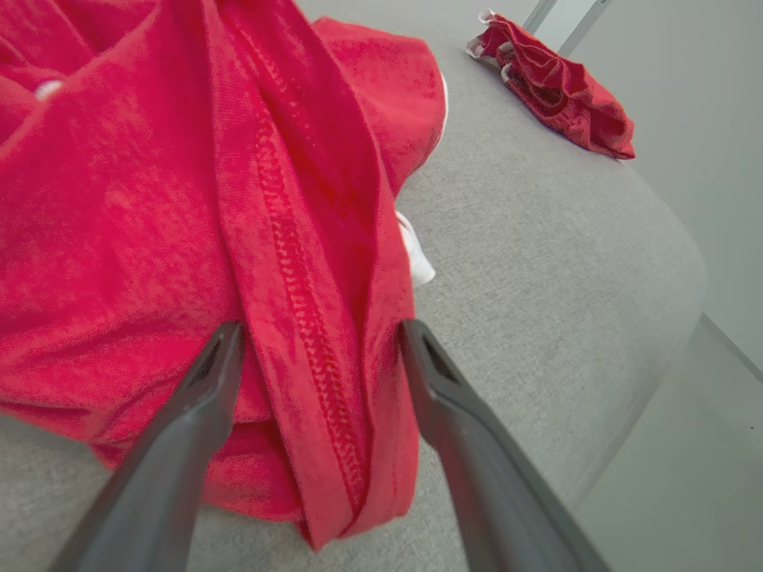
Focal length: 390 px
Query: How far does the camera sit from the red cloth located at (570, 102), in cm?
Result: 34.8 cm
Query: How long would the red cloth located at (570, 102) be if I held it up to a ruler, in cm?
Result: 20.7 cm
